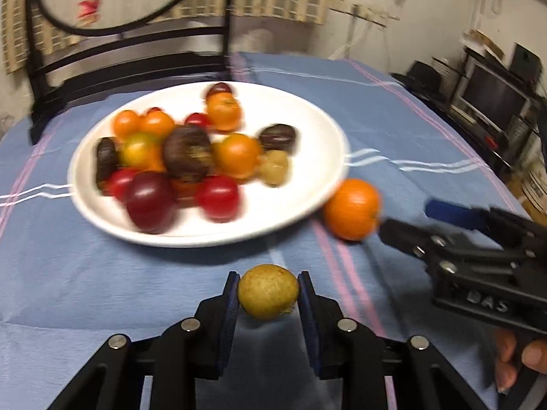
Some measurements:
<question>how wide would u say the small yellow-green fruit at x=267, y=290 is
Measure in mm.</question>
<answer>~28 mm</answer>
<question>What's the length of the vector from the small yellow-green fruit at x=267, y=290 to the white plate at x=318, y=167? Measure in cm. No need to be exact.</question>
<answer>~13 cm</answer>
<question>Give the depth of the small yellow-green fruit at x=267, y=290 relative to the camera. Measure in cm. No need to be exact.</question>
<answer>~11 cm</answer>
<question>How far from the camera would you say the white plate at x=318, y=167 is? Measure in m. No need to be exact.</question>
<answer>~0.21 m</answer>
